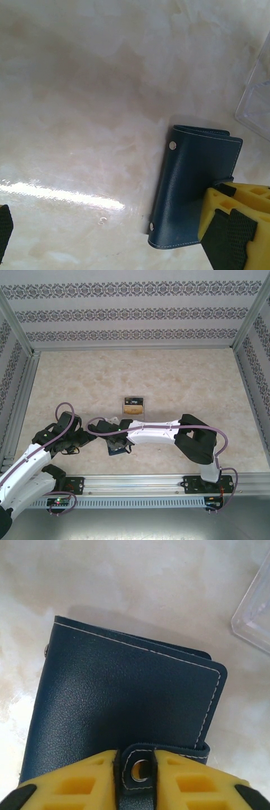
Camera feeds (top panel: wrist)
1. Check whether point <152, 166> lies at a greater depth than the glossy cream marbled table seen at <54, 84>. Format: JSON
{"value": true}
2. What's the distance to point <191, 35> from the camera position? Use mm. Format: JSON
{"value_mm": 178}
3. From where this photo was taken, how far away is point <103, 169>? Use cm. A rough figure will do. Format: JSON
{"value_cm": 16}
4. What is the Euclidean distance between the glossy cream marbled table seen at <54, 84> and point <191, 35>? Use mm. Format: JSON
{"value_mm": 114}
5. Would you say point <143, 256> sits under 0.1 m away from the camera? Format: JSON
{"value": false}
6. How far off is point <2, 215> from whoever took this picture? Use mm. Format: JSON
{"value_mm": 83}
